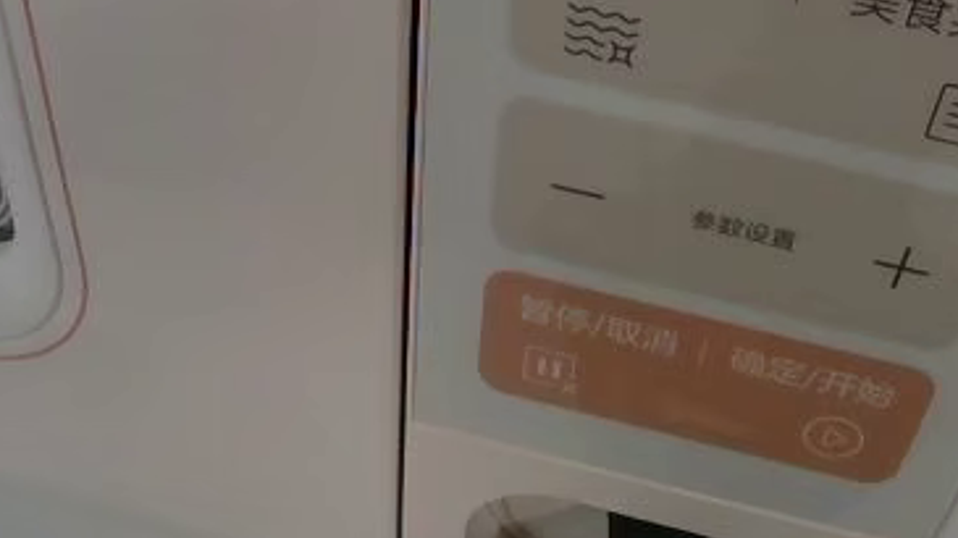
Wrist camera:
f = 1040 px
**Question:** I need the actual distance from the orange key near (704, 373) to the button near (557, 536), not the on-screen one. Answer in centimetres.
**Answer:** The distance is about 5.8 cm.

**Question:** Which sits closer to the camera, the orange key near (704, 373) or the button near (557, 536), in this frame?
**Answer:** The orange key is nearer the lens.

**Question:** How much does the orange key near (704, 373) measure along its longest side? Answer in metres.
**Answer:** I'd put the orange key near (704, 373) at 0.059 m.

